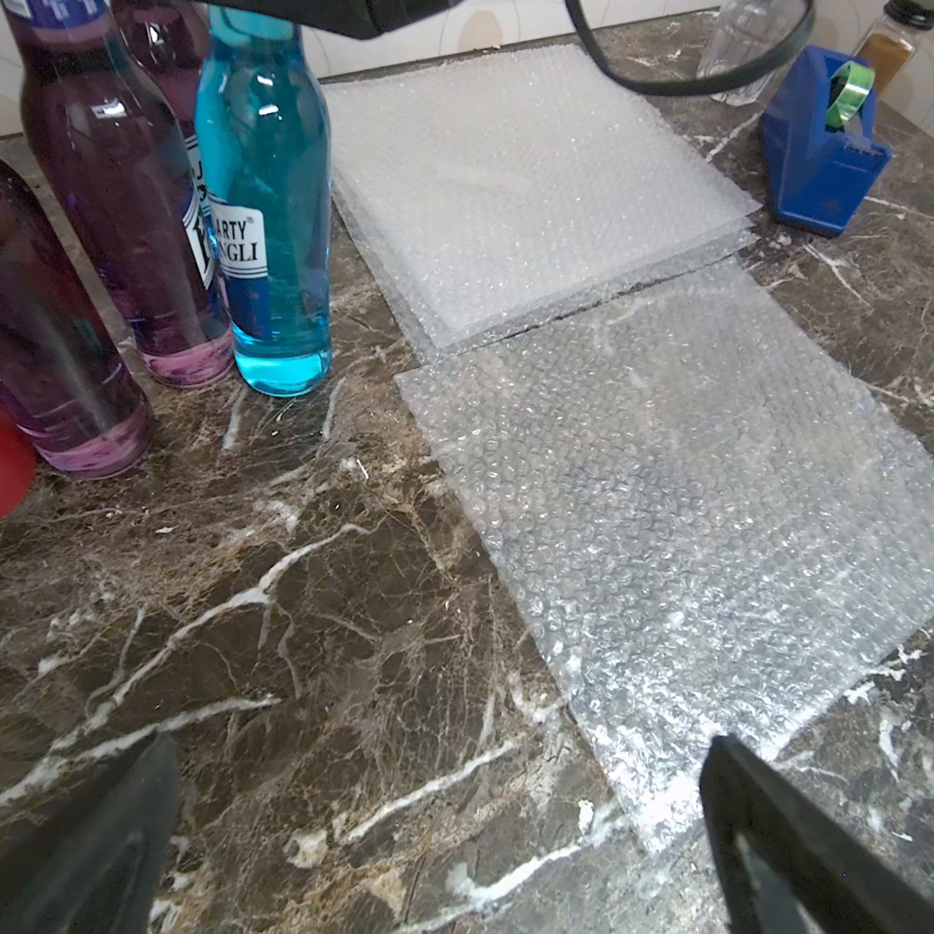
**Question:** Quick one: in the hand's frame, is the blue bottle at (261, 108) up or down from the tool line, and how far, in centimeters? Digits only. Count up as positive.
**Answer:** 11.0

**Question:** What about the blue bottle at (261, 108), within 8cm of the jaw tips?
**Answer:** No

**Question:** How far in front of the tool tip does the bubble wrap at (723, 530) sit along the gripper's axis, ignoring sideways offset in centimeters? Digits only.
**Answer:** 19.5

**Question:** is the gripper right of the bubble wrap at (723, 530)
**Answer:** No

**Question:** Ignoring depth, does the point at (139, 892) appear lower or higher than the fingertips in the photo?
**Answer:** Lower

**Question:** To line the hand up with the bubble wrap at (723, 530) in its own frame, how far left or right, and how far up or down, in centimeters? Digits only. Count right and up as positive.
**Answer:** 16.6, -8.1

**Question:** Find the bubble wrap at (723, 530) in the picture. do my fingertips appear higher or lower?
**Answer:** Lower

